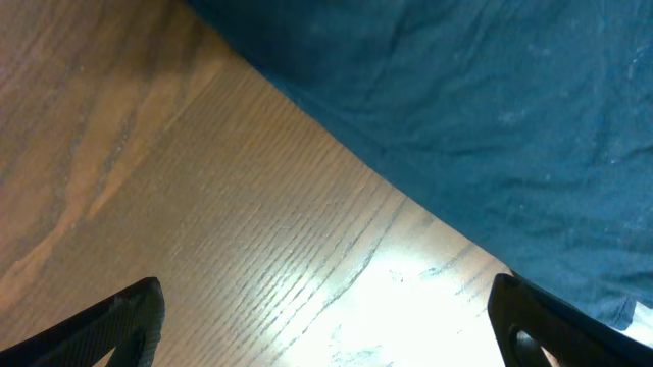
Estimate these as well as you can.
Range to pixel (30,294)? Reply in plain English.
It's roughly 0.216 m from the lens.

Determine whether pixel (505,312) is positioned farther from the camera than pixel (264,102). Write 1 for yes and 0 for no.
0

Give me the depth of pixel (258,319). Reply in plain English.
0.236 m or so.

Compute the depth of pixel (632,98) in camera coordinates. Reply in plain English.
0.218 m.

